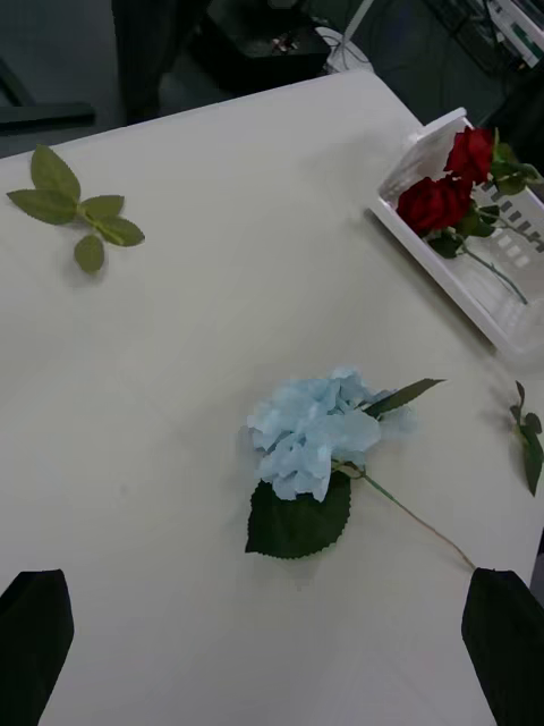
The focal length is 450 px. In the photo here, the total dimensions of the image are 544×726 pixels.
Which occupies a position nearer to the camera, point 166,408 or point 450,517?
point 166,408

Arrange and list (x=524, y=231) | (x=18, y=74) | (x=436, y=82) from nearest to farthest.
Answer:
(x=524, y=231), (x=18, y=74), (x=436, y=82)

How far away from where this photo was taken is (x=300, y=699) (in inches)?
13.77

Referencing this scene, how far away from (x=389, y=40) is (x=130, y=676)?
12.626 ft

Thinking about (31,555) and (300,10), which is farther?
(300,10)

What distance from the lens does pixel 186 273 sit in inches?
18.65

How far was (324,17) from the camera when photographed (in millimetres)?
2657

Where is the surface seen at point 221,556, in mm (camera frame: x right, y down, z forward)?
(-40, 160, 368)

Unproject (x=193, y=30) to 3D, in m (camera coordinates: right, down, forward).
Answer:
(-0.286, -1.248, 1.643)

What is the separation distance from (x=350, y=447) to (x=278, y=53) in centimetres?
226.6

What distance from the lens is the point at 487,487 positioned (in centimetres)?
55.8

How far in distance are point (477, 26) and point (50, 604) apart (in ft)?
15.495

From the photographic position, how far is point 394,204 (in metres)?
0.724

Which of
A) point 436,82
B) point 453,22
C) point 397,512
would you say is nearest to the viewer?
point 397,512

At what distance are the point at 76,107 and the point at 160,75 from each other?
35.3 centimetres

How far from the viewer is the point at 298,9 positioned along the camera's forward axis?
7.641ft

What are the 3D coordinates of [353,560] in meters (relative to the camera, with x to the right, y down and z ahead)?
(0.080, 0.189, 0.423)

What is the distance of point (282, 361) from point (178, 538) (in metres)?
0.211

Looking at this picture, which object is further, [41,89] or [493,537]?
[41,89]

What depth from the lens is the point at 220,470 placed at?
1.309ft

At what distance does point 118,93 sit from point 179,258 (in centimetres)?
166.5

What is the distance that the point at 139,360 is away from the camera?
40.7 centimetres

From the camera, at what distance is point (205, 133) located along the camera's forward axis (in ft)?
1.927
